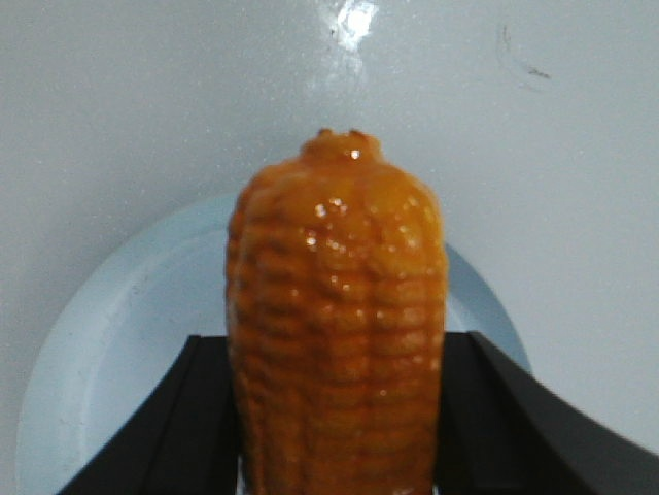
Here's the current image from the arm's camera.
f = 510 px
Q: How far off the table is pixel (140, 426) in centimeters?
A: 11.3 cm
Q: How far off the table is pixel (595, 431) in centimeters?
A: 12.7 cm
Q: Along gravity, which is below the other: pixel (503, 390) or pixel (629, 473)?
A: pixel (503, 390)
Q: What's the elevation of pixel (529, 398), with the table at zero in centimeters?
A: 11.8 cm
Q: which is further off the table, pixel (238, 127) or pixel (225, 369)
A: pixel (225, 369)
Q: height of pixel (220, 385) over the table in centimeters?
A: 10.3 cm
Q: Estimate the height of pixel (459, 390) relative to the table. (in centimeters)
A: 10.7 cm
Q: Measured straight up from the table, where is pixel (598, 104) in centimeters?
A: 0.0 cm
